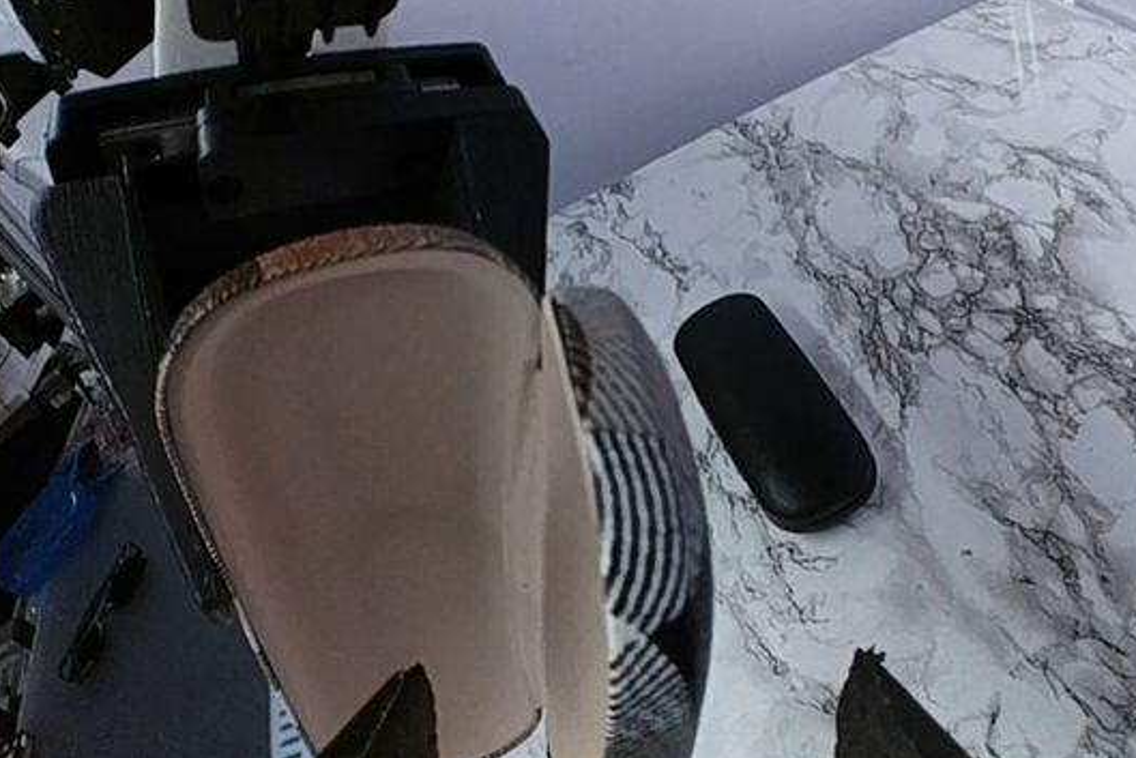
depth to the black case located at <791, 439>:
35.3 centimeters
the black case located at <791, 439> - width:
5.9 centimeters
